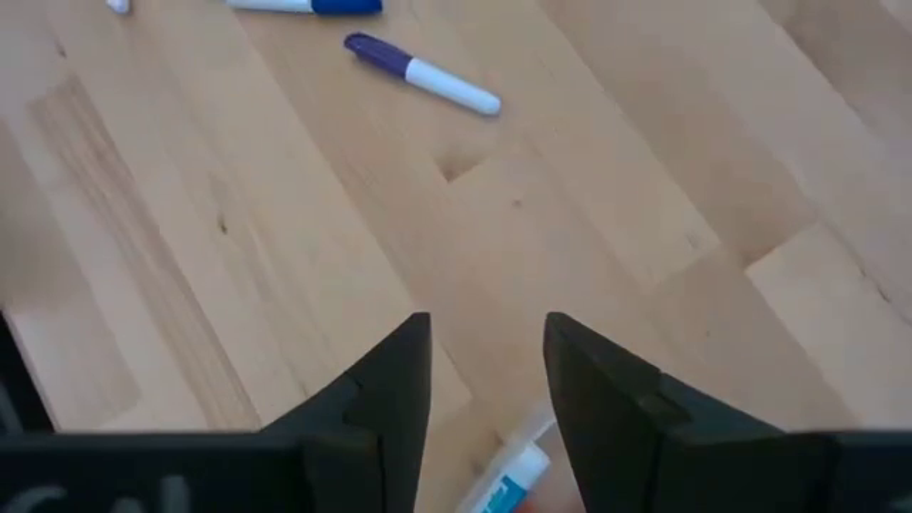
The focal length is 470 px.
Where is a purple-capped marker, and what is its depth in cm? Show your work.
Position in the image: (375, 50)
Edges: (347, 38), (497, 111)
Size in the image = √((497 - 347)² + (111 - 38)²) = 167 px
Real size ≈ 8.8 cm
Depth = focal length × real size / size in the image = 470 × 8.8 / 167 = 24.8 cm
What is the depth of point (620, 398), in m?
0.072
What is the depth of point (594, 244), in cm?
22.6
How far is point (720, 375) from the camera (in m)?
0.213
